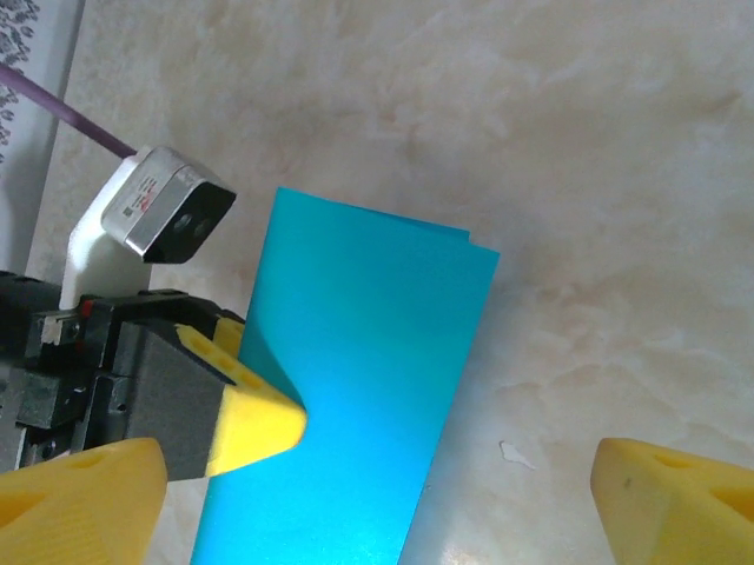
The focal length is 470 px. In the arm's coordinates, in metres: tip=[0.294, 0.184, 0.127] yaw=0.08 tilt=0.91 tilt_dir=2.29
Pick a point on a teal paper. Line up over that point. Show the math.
Teal paper: at (368, 300)
Spot straight below the gripper: (558, 429)
Gap right in the image ≈ -0.049 m
Gap up in the image ≈ 0.050 m
Image right, in the arm's axes = (cos(yaw), sin(yaw)) = (cos(0.08), sin(0.08)) = (0.997, 0.080)
Image up, in the arm's axes = (-sin(yaw), cos(yaw)) = (-0.080, 0.997)
Move = gap right · image right + gap up · image up = -0.049 · (0.997, 0.080) + 0.050 · (-0.080, 0.997) = (-0.053, 0.046) m
Target = tip + move = (0.294, 0.184) + (-0.053, 0.046) = (0.241, 0.230) m
Distance to move = √((-0.053)² + 0.046²) = 0.070 m
Already lined up (within 0.02 m)? 0.070 ≥ 0.02, so no
